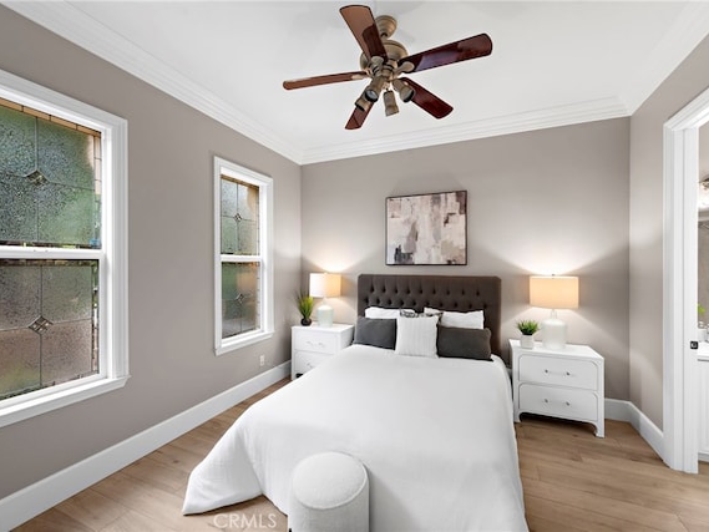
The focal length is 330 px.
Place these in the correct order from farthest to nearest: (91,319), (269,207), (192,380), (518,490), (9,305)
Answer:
1. (269,207)
2. (192,380)
3. (91,319)
4. (9,305)
5. (518,490)

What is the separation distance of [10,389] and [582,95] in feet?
14.6

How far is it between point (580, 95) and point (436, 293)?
6.96 feet

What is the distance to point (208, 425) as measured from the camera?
9.07ft

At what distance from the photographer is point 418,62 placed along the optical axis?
1786 millimetres

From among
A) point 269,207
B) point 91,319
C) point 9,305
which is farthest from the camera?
point 269,207

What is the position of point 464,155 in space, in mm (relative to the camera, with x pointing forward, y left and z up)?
(3433, -1141, 1155)

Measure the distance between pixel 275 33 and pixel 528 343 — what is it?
3.03m

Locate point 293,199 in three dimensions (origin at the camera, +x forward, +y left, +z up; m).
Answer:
(4.07, 0.76, 0.82)

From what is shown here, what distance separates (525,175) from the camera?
3205 millimetres

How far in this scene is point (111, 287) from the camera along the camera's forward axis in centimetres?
214

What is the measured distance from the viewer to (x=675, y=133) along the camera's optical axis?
2.18 metres

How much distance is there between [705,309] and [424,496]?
289 cm

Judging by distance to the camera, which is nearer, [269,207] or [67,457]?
[67,457]

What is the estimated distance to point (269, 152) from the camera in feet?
11.9

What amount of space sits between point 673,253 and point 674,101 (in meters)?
1.01

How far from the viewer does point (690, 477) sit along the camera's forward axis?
2.10 m

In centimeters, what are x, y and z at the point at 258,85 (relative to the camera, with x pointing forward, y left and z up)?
(264, 77, 145)

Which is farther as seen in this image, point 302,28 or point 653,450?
point 653,450

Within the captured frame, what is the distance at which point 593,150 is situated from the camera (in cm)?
297

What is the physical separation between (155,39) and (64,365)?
212cm

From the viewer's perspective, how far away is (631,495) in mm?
1947

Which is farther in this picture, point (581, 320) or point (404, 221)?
point (404, 221)
